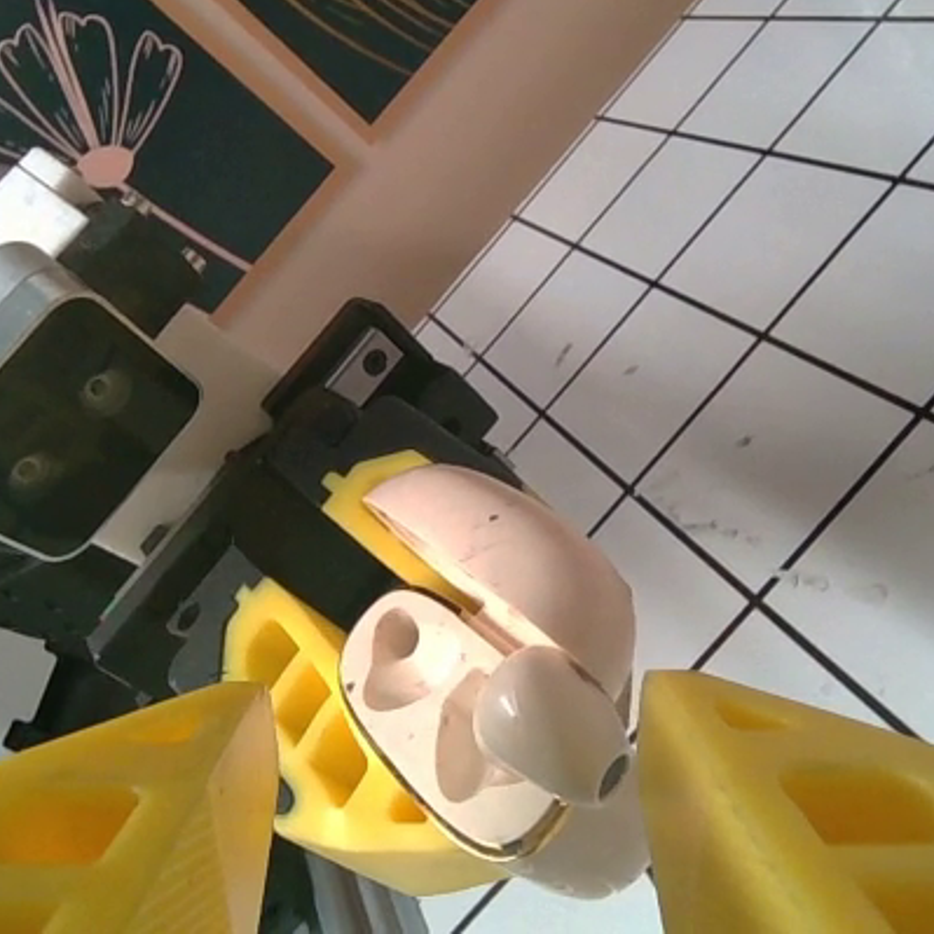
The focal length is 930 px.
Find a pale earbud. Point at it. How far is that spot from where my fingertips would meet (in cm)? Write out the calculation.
Where the fingertips would meet: at (452, 723), depth ≈ 9.3 cm
Pale earbud: at (551, 724), depth ≈ 10.5 cm
Forward = object depth - fingertip depth = 10.5 - 9.3 = 1.2 cm
Right of the fingertips ≈ 1.1 cm
Down from the fingertips ≈ 0.5 cm
Straight-line distance = √(forward² + right² + down²) = √(1.2² + 1.1² + 0.5²) = 1.7 cm
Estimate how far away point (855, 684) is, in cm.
32.5
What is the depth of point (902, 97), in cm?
48.0
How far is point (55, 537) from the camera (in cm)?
16.6
